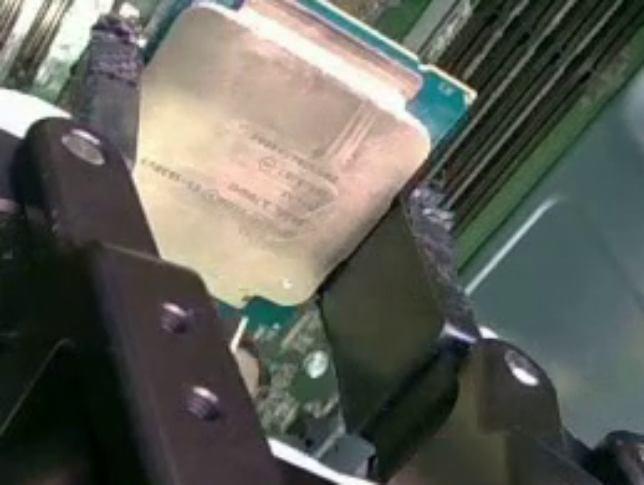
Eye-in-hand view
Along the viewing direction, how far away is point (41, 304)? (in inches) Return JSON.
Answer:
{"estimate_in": 3.6}
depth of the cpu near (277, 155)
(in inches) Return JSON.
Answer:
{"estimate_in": 5.7}
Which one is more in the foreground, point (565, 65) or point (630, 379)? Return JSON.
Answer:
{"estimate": "point (630, 379)"}
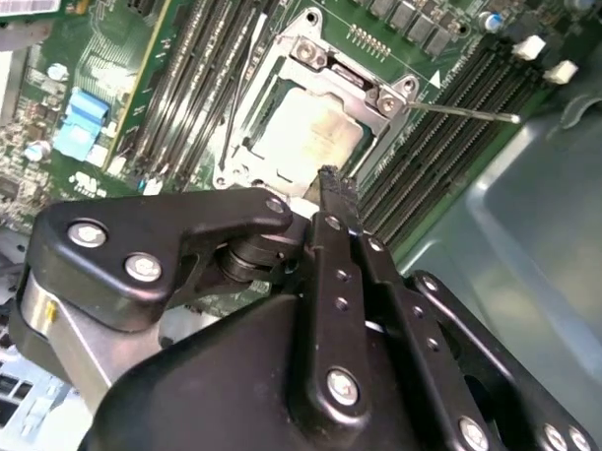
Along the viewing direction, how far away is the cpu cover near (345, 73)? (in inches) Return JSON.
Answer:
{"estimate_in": 7.2}
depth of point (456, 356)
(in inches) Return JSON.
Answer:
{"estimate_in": 4.1}
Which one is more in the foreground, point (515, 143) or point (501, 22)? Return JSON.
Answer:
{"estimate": "point (501, 22)"}
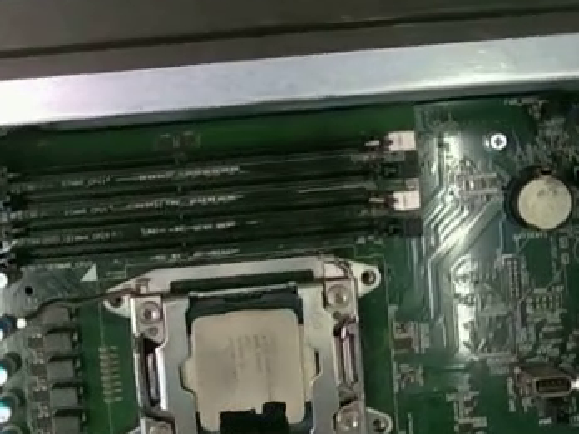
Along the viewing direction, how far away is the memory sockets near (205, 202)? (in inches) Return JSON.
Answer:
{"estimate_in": 9.5}
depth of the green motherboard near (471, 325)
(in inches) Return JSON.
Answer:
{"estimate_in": 10.2}
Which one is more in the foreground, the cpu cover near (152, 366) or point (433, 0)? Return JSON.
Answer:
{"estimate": "point (433, 0)"}
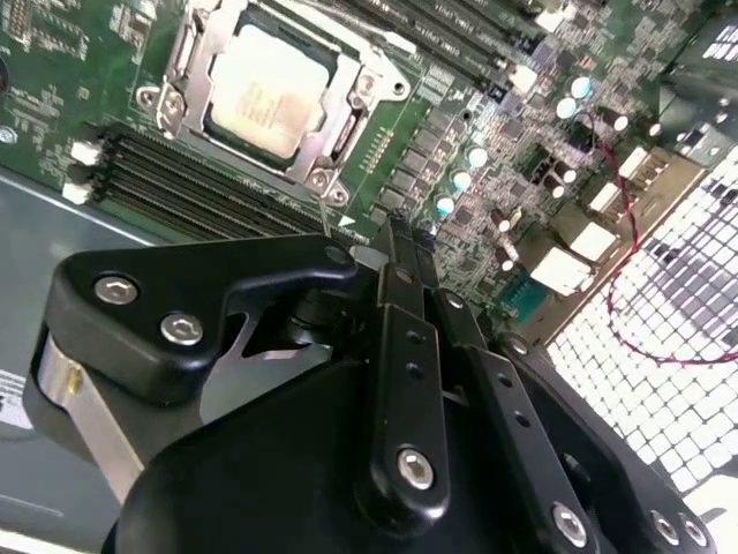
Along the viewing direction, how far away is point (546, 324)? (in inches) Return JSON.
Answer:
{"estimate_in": 8.8}
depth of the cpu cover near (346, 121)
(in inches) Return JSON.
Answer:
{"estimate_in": 7.7}
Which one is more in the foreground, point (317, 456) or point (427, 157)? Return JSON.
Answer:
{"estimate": "point (317, 456)"}
